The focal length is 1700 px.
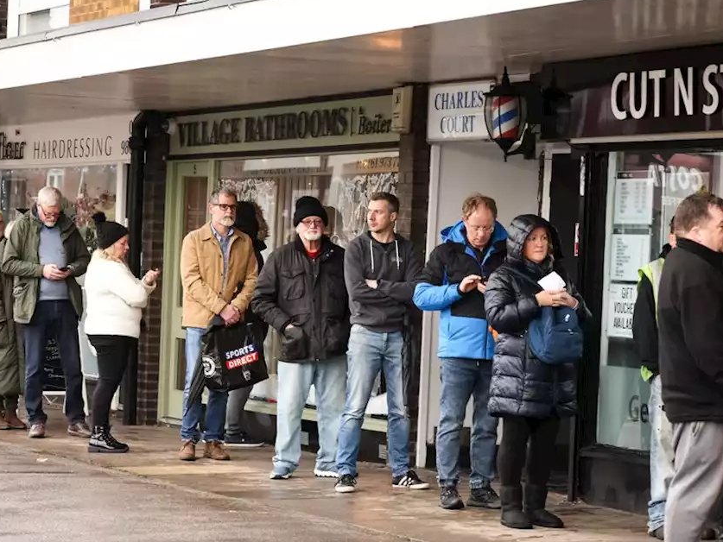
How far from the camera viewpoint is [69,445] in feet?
42.2

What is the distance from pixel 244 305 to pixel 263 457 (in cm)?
149

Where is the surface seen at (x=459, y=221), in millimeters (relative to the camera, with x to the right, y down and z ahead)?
(650, -331, 11343)

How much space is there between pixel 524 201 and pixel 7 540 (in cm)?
520

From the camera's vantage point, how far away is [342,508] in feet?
32.5

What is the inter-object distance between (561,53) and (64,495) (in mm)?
3999

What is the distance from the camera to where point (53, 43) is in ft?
42.5

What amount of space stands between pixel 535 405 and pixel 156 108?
6742mm

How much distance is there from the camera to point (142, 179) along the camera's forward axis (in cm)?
1519

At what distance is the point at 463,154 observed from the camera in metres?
12.1

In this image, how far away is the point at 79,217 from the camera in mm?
16736

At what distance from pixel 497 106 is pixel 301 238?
1.53 metres

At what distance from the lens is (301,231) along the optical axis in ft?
35.9

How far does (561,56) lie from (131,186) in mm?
5697

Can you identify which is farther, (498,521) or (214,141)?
(214,141)

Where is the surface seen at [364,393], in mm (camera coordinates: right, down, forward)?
(22, 762, 10625)

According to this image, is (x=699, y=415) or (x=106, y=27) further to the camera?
(x=106, y=27)

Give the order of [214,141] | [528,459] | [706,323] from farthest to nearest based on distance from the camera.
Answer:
[214,141] > [528,459] > [706,323]

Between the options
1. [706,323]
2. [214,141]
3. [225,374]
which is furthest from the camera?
[214,141]

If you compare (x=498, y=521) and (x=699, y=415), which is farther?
(x=498, y=521)

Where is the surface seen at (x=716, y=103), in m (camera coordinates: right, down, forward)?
(2.00, -0.94, 9.59)

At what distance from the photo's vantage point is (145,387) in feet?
49.4

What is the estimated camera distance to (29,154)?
1773 cm
